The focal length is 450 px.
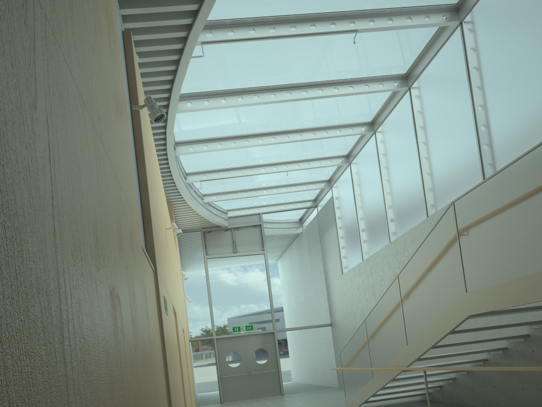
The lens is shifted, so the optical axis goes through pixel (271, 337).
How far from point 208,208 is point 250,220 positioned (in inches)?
75.5

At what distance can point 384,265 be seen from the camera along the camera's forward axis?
10.4 metres

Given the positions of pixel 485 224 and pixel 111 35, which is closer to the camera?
pixel 111 35

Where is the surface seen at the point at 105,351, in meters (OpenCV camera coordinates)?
(-0.48, 0.04, 1.29)

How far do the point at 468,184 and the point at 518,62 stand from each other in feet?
5.62

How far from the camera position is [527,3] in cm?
556

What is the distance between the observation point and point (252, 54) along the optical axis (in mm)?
7024

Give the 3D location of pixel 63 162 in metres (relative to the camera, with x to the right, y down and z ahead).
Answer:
(-0.49, -0.41, 1.07)

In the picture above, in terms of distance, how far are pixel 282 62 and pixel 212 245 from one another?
25.4 feet

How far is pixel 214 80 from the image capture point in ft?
24.6

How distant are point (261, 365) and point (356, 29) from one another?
9839 mm

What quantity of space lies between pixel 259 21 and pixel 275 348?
9.71m

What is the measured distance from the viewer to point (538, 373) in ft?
19.8

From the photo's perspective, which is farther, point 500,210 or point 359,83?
point 359,83

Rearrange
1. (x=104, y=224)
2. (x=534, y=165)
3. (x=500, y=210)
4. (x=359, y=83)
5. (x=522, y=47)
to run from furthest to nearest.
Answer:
(x=359, y=83), (x=522, y=47), (x=500, y=210), (x=534, y=165), (x=104, y=224)

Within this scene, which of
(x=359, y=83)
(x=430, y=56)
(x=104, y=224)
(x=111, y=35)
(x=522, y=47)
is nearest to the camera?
(x=104, y=224)

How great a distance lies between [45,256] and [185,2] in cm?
567

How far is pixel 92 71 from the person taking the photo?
1.63m

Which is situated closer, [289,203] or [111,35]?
[111,35]

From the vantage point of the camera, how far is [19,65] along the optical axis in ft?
2.71

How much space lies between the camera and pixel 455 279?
5.01 m

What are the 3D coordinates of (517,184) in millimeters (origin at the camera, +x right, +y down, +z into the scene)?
(2154, -1338, 3924)

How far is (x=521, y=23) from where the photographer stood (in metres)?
5.70
